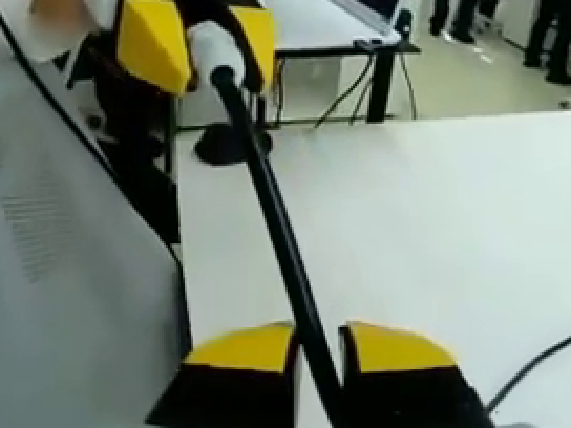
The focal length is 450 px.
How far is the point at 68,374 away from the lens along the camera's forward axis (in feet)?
0.767

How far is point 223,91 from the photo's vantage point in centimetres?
14.0

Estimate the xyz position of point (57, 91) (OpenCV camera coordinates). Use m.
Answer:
(-0.177, -0.085, 0.299)

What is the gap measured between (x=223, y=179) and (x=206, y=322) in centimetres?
21.3

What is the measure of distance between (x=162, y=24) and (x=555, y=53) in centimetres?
352.0

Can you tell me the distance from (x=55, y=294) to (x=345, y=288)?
253mm

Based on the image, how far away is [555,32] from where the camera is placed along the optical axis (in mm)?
2905

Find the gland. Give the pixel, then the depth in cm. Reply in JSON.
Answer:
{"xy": [215, 57], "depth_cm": 14.5}

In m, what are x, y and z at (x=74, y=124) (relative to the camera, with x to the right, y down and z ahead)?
(-0.166, -0.062, 0.313)

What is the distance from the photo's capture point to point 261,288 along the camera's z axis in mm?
402

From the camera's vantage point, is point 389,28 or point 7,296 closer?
point 7,296

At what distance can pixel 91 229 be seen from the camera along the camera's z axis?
0.309m

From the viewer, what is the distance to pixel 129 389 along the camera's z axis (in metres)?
0.282

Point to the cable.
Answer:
(265,189)

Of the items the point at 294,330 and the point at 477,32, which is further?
the point at 477,32

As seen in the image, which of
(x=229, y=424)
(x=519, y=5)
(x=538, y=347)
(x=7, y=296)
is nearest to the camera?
(x=229, y=424)

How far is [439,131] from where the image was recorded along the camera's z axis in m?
0.657

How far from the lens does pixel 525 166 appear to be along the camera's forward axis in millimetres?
581

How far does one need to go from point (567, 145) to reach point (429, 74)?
2.381 m
